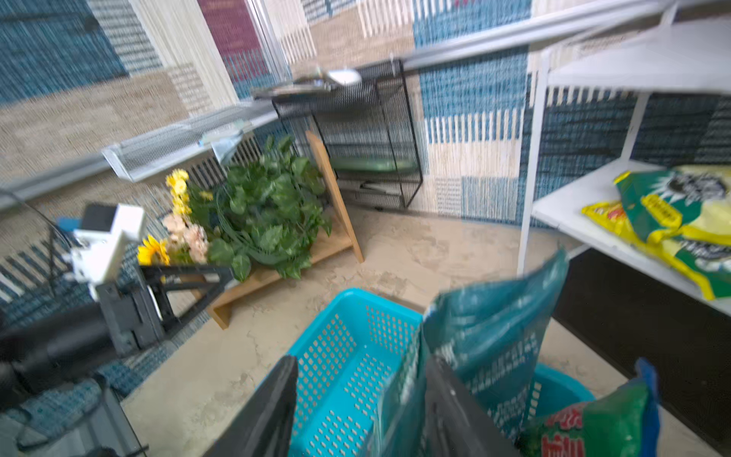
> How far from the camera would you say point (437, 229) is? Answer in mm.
713 mm.
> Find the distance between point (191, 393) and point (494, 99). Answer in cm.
Best guess: 83.0 cm.
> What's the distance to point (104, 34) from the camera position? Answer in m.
Approximately 0.487 m.
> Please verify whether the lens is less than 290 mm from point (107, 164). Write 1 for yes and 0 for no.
0
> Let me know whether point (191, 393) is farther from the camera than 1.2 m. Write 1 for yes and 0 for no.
0
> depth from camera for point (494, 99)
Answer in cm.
Point (494, 99) sits about 54.8 cm away.
